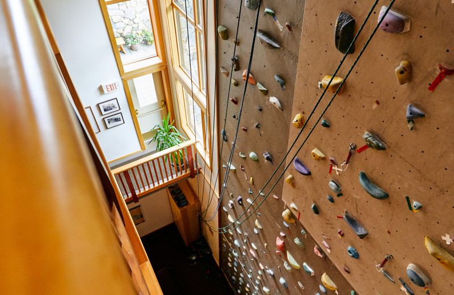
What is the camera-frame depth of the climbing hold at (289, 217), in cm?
284.2
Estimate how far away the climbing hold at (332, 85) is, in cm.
173.1
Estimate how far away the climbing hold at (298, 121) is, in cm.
215.8
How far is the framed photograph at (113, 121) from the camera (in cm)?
567.6
